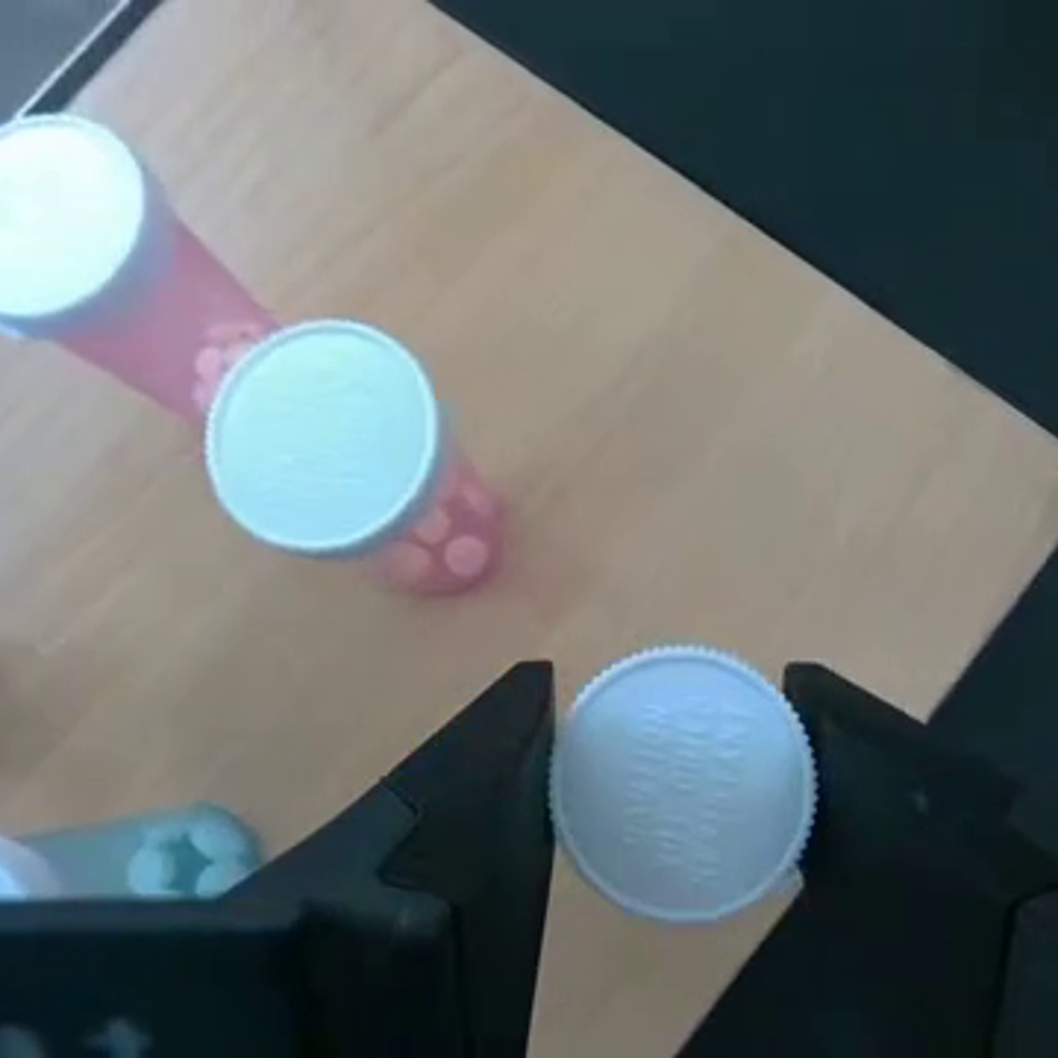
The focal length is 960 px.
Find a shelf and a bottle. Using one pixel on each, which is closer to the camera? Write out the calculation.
Shelf: at (812, 439), depth ≈ 16.3 cm
Bottle: at (683, 780), depth ≈ 9.1 cm
Depths: 9.1 < 16.3
Closer to the camera: bottle
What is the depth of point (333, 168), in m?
0.177
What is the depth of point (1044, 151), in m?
0.212
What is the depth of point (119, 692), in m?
0.162
